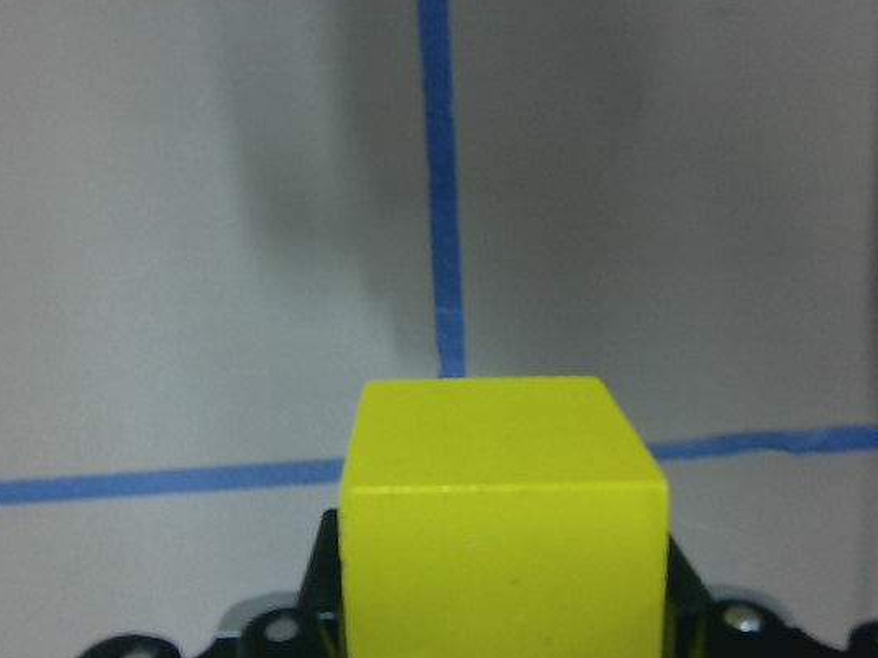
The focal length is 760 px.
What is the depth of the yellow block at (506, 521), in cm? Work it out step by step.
Physical size ≈ 5.1 cm
Edges: (340, 521), (667, 521)
Apparent size = 667 − 340 = 327 px
Distance from the camera = focal length × physical size ÷ apparent size = 760 × 5.1 ÷ 327 = 11.9 cm
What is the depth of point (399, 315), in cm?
27.2
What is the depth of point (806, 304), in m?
0.27
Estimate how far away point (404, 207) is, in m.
0.26
